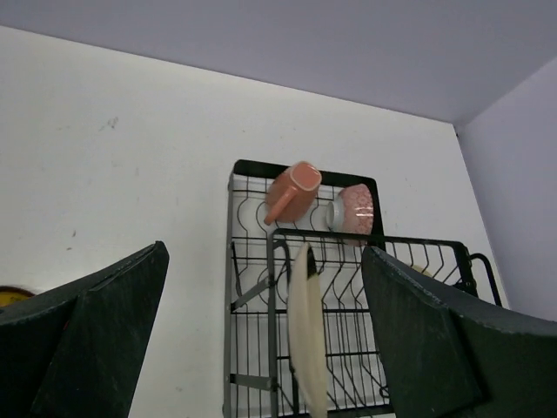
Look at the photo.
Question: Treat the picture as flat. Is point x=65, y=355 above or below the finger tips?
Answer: Below.

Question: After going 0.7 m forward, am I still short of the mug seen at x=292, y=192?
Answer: Nope.

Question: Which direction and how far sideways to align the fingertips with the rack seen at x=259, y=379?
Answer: Left by 0.012 m.

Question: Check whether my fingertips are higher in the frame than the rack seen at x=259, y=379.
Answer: Yep.

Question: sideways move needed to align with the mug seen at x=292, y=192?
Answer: Right by 0.027 m.

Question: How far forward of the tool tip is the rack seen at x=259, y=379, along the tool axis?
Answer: Approximately 0.005 m.

